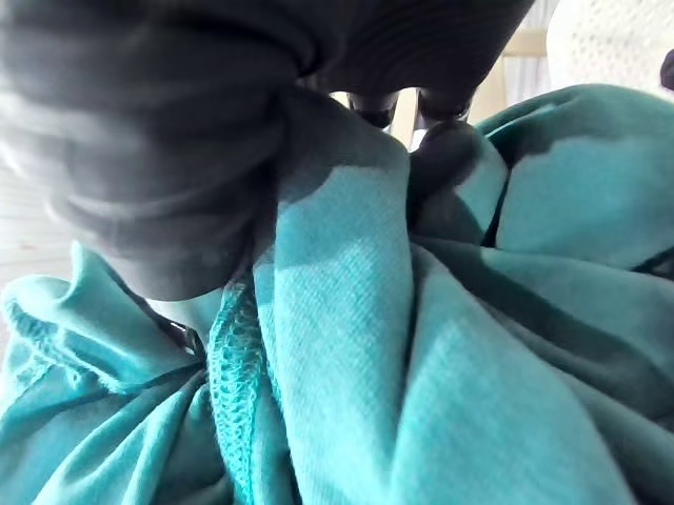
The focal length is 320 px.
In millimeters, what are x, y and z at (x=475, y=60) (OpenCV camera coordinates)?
(32, -44, 68)

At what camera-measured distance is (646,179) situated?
0.069 metres

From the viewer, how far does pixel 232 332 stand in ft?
0.218

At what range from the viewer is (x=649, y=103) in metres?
0.074

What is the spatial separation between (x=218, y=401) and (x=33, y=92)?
5.9cm

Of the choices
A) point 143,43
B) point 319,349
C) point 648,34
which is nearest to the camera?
point 143,43

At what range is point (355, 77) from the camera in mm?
65

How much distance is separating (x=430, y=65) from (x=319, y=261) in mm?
47

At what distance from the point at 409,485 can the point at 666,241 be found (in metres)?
0.074

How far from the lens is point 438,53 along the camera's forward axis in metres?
0.062

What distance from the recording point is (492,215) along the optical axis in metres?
0.074

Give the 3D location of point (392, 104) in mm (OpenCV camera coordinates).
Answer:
(21, -52, 103)

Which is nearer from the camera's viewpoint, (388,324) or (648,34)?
(388,324)

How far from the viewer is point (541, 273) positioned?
65 mm

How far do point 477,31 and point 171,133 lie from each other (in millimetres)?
59

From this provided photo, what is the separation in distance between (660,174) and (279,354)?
9.1 cm

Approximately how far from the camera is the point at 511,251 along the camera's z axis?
6.8 centimetres

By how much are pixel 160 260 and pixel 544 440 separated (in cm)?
7.2

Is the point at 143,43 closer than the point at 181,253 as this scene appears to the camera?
Yes

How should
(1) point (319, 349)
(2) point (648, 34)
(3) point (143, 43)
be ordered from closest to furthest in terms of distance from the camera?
(3) point (143, 43) < (1) point (319, 349) < (2) point (648, 34)

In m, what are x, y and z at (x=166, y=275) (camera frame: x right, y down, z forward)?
(-0.034, 0.002, 0.067)

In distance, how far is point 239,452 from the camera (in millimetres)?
64
